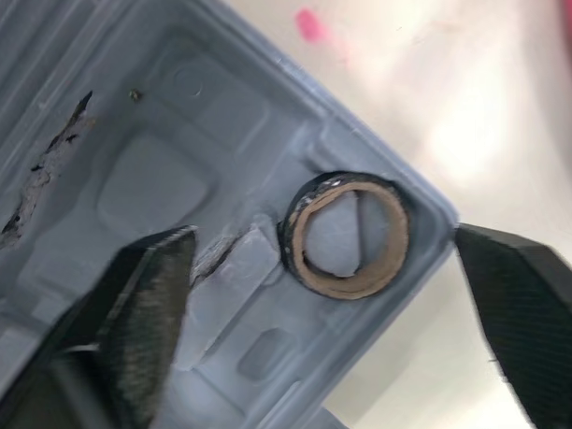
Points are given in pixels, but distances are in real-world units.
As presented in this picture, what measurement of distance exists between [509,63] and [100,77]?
0.123 m

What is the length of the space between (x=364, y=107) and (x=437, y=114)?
0.025 meters

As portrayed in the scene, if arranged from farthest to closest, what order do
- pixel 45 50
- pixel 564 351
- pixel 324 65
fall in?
pixel 324 65
pixel 45 50
pixel 564 351

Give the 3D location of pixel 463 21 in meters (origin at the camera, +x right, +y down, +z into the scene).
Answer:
(0.055, -0.060, 0.113)

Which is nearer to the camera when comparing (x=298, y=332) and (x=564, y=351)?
(x=564, y=351)

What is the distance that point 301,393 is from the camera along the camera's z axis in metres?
0.132

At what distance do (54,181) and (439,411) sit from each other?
0.165 metres

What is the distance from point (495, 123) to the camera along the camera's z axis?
4.81 inches

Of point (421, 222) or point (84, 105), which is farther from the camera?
point (421, 222)

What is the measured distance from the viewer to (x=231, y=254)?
4.48 inches

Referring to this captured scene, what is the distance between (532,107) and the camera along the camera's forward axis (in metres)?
0.123

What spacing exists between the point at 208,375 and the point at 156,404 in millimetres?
57

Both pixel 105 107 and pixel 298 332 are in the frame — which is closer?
pixel 105 107

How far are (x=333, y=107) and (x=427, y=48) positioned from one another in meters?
0.038

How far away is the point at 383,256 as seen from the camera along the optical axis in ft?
0.388

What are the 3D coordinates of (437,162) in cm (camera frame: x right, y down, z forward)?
(5.0, -1.7, 12.1)

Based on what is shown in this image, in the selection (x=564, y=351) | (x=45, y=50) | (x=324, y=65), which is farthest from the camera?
(x=324, y=65)

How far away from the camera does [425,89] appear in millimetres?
116

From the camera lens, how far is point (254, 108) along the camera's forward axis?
10.5 cm

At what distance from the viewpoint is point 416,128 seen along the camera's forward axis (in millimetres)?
118

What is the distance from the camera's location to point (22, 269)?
0.359 ft

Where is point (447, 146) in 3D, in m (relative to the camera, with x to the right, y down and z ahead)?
(0.053, -0.023, 0.121)
